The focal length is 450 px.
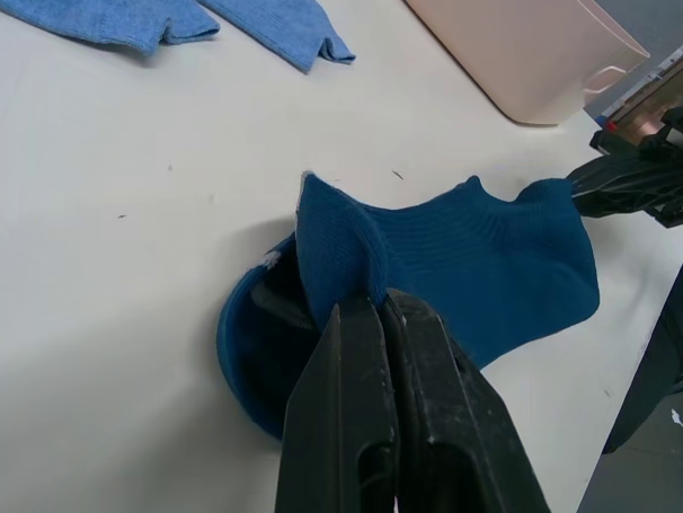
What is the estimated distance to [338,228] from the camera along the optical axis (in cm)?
10.5

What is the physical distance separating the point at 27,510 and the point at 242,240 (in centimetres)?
9.2

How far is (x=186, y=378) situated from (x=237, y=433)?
2.0 cm

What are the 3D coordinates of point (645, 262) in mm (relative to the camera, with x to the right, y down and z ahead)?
(263, 5, 386)

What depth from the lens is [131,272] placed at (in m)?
0.13

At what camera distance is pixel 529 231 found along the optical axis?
0.702ft

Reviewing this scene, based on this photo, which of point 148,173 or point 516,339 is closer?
point 148,173

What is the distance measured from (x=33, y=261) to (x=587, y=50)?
39.9 centimetres

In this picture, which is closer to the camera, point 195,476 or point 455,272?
point 195,476

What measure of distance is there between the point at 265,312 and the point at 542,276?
0.14m

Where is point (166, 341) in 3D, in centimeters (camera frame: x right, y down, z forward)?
(-4.8, 2.3, 12.0)

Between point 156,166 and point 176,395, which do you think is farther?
point 156,166

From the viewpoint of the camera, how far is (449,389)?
0.210ft

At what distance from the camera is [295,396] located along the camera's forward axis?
2.61 inches

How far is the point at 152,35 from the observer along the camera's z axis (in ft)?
0.59

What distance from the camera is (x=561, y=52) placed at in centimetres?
35.9

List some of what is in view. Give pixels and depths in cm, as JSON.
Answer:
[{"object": "navy cloth", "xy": [460, 267], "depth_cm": 19.5}]

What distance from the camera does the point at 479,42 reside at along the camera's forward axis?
398 mm
